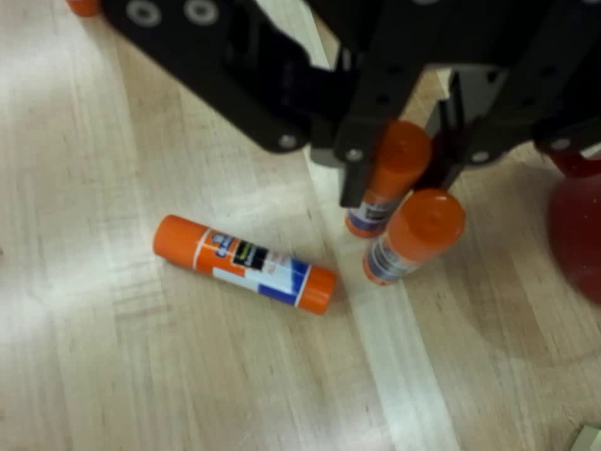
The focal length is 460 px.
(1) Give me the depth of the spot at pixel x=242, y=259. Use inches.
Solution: around 8.0 inches
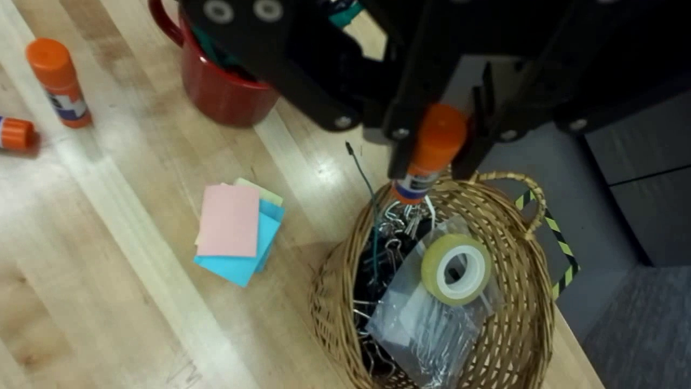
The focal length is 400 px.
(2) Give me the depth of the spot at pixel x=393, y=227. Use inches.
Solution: around 14.2 inches
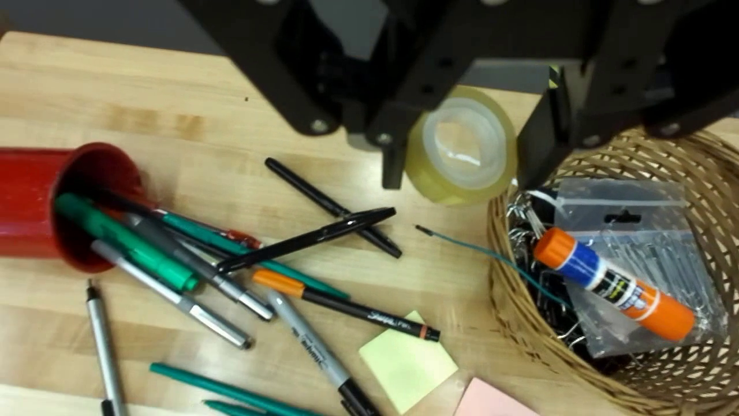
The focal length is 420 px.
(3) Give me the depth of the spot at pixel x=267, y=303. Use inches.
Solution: around 13.2 inches
